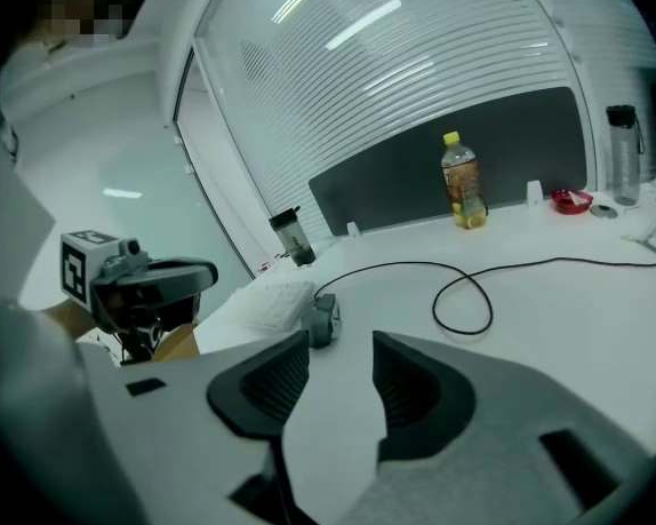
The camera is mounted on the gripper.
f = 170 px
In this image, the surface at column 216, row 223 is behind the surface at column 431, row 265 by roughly 47.1in.
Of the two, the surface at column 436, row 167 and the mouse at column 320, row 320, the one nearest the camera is the mouse at column 320, row 320.
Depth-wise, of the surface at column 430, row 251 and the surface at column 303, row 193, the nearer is the surface at column 430, row 251.
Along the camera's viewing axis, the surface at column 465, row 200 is 11.0in out.
